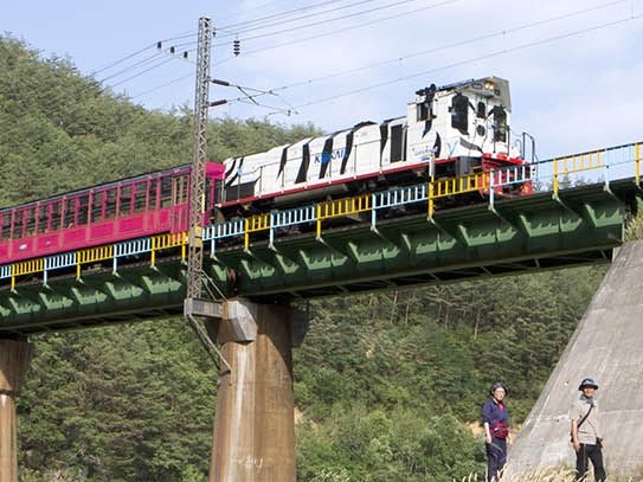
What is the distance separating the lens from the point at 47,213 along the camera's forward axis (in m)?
45.5

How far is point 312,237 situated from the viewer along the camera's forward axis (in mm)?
35494

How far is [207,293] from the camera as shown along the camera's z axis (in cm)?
3899

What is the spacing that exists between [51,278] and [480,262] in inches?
714

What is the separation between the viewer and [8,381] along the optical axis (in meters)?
51.0

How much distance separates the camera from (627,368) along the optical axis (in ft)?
73.5

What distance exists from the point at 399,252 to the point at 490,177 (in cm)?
316

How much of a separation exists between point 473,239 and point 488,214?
86 centimetres

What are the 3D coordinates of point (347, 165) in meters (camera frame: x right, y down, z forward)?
(0.73, -2.11, 36.43)

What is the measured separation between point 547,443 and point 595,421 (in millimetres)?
4177

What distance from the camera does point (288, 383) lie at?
39621 mm

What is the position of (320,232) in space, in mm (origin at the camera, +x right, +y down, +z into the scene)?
(-36, -212, 35410)

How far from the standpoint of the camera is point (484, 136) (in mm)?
34956

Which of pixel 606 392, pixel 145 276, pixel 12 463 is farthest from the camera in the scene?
pixel 12 463

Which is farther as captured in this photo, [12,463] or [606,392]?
[12,463]

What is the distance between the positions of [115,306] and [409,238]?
13.6 meters

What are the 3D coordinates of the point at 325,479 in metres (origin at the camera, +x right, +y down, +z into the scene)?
(0.06, 4.29, 23.01)

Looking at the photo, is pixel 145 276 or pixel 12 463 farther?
pixel 12 463

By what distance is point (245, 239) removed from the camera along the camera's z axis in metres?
37.9

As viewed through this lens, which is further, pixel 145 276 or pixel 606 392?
pixel 145 276

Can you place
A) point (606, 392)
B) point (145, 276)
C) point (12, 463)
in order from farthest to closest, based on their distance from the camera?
point (12, 463)
point (145, 276)
point (606, 392)

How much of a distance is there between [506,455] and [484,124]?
16.3 metres

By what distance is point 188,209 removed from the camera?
3990 centimetres
